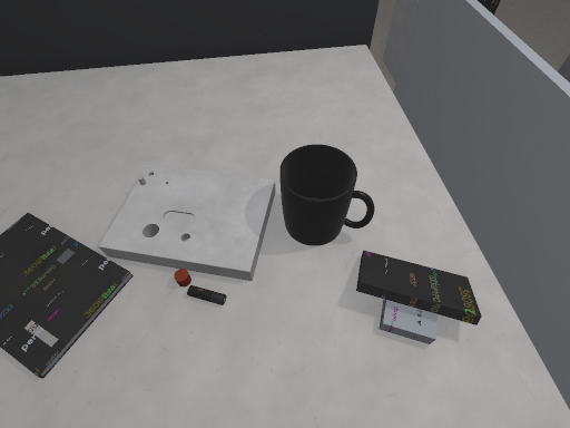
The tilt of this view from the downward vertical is 36°.
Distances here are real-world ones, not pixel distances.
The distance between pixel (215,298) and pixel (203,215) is 12.5 cm.
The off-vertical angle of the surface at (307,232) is 3°.
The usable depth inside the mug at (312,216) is 10.6 cm.
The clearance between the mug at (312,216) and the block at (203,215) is 2.3 cm.
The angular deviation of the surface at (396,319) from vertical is 90°.
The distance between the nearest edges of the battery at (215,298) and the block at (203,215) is 2.3 cm.
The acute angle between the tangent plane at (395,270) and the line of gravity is 62°.
